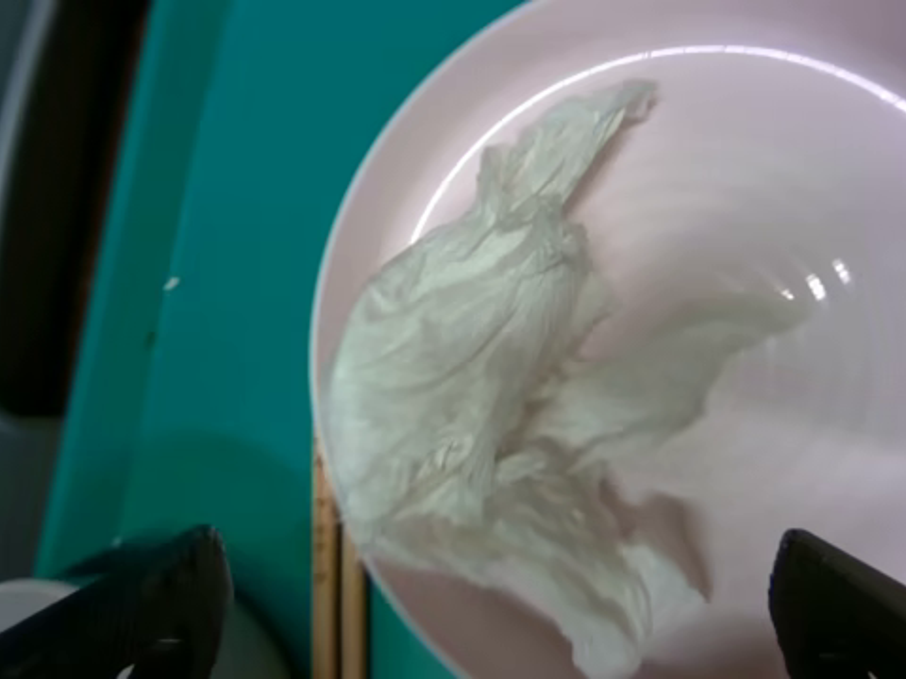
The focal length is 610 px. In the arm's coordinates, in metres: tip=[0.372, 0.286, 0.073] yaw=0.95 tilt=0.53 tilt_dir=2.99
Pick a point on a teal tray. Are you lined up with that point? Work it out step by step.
Teal tray: pixel (278, 78)
Going straight down, the gripper lands at: (564, 479)
Error right in the image ≈ -0.098 m
Error up in the image ≈ 0.125 m
Image right, in the arm's axes = (cos(yaw), sin(yaw)) = (cos(0.95), sin(0.95)) = (0.582, 0.813)
Image up, in the arm's axes = (-sin(yaw), cos(yaw)) = (-0.813, 0.582)
Move = error right × image right + error up × image up = -0.098 × (0.582, 0.813) + 0.125 × (-0.813, 0.582) = (-0.159, -0.007) m
Goal = tip + move = (0.372, 0.286) + (-0.159, -0.007) = (0.213, 0.279) m
Length of the move = √((-0.159)² + (-0.007)²) = 0.159 m
Lined up (within 0.02 m)? 0.159 ≥ 0.02, so no
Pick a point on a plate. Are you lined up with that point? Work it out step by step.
Plate: pixel (855, 172)
Going straight down, the gripper lands at: (564, 479)
Error right in the image ≈ 0.071 m
Error up in the image ≈ 0.078 m
Image right, in the arm's axes = (cos(yaw), sin(yaw)) = (cos(0.95), sin(0.95)) = (0.582, 0.813)
Image up, in the arm's axes = (-sin(yaw), cos(yaw)) = (-0.813, 0.582)
Move = error right × image right + error up × image up = 0.071 × (0.582, 0.813) + 0.078 × (-0.813, 0.582) = (-0.022, 0.103) m
Goal = tip + move = (0.372, 0.286) + (-0.022, 0.103) = (0.350, 0.389) m
Length of the move = √((-0.022)² + 0.103²) = 0.105 m
Lined up (within 0.02 m)? 0.105 ≥ 0.02, so no
